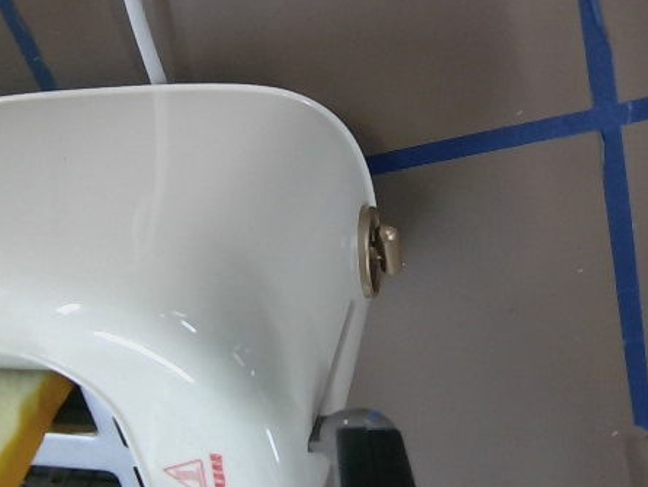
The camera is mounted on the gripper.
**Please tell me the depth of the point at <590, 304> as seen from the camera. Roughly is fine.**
About 33 cm

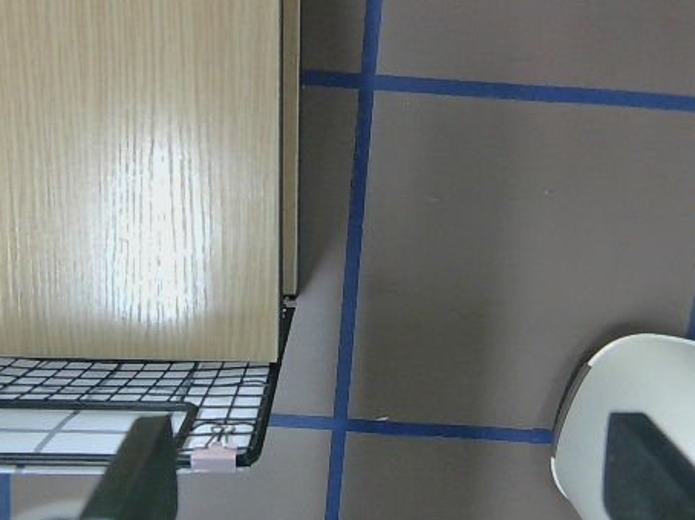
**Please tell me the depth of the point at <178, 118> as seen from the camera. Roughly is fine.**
About 39 cm

